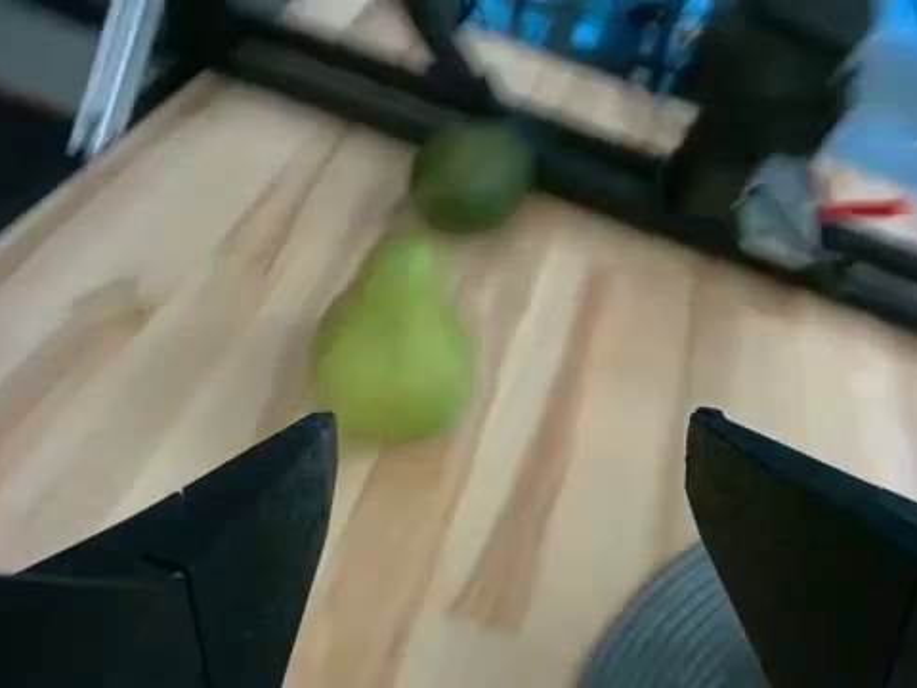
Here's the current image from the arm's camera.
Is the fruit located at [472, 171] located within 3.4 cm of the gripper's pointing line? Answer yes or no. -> yes
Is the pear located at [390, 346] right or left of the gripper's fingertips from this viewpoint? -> left
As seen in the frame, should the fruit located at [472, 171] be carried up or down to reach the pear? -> down
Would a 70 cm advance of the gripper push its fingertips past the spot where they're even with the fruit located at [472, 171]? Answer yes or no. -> yes
